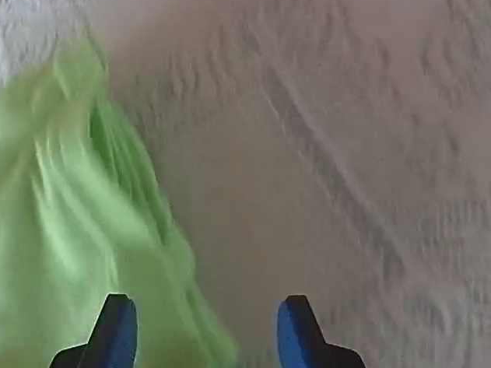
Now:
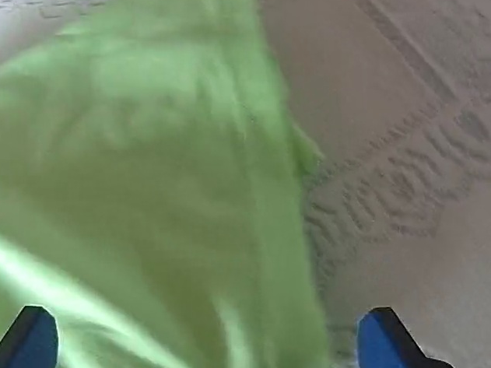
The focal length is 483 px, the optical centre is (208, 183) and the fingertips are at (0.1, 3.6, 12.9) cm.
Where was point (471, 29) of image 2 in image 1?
[437, 164]
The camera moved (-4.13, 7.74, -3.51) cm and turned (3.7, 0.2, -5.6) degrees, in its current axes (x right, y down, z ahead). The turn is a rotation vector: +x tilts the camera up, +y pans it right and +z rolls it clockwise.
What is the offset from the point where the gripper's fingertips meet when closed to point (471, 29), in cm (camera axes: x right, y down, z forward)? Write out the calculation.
In image 1: (437, 164)
Lens distortion: too large to triangulate
Depth ≈ 18.0 cm
Right of the camera ≈ 11.5 cm
Down from the camera ≈ -6.7 cm
From the fingertips = (right, down, depth) − fingertips = (11.5, -6.7, 18.0) − (0.1, 3.6, 12.9) = (11.4, -10.3, 5.1) cm
If I closed now, would that point be between the fingertips? no
